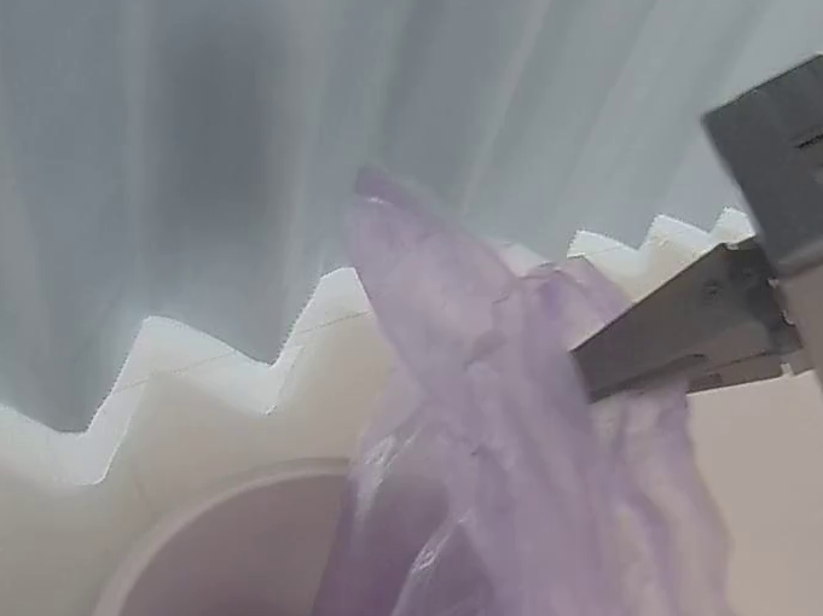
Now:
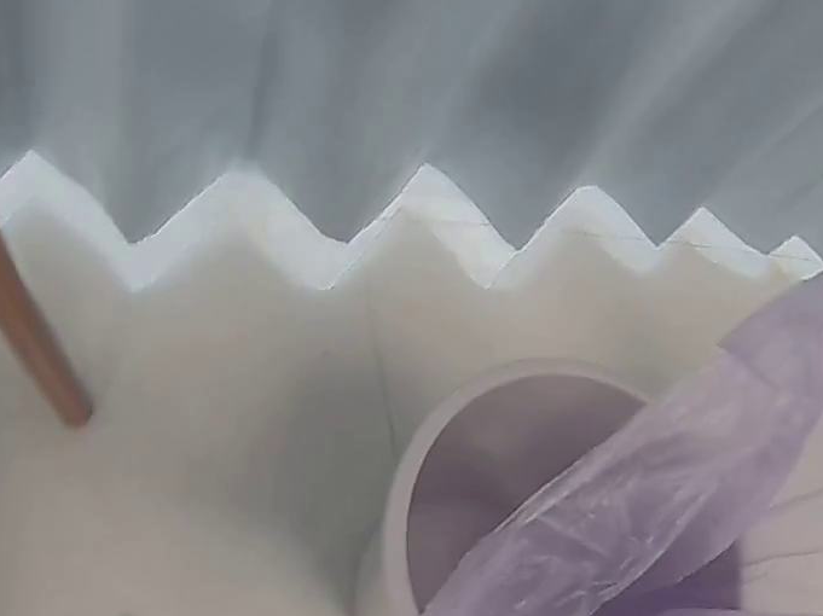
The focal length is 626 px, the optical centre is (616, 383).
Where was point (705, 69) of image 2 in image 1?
[387, 98]
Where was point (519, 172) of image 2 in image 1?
[233, 283]
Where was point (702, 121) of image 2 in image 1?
[411, 152]
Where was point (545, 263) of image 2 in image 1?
[315, 365]
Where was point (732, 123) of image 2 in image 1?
[440, 141]
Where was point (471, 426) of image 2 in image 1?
[200, 587]
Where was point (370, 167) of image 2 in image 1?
[60, 343]
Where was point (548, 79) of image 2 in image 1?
[208, 175]
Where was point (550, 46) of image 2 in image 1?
[194, 140]
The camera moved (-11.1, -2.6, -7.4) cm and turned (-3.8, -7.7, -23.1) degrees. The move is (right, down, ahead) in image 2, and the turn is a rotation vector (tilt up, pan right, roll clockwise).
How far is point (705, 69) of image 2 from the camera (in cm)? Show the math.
Match in image 1: (387, 98)
Lens distortion: too large to triangulate
Estimated depth ≈ 62.9 cm
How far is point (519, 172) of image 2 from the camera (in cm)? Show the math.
Match in image 1: (233, 283)
Lens distortion: too large to triangulate
Estimated depth ≈ 61.9 cm
